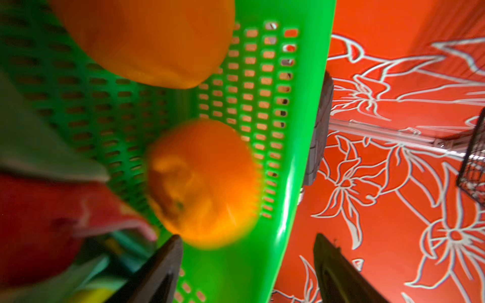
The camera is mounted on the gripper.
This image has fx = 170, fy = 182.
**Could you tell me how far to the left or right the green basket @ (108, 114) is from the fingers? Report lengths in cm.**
7.7 centimetres to the left.

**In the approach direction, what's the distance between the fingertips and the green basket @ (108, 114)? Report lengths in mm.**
33 millimetres.

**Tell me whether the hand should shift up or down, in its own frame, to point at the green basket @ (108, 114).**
Up.

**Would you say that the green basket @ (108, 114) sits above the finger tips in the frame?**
Yes.

